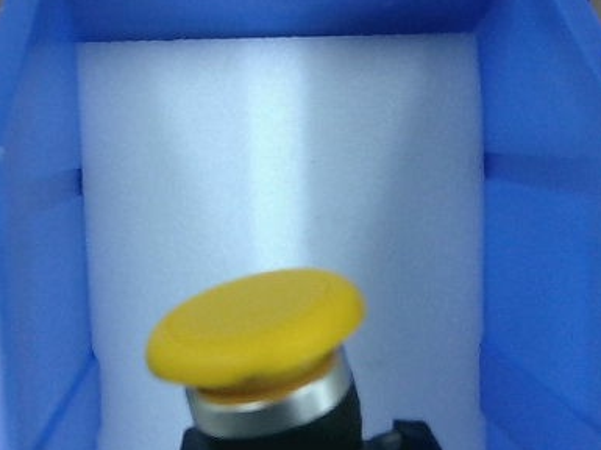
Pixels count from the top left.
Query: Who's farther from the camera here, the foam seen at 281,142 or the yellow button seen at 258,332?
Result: the foam
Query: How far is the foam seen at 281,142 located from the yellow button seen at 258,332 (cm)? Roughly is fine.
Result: 18 cm
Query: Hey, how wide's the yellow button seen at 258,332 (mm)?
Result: 44 mm
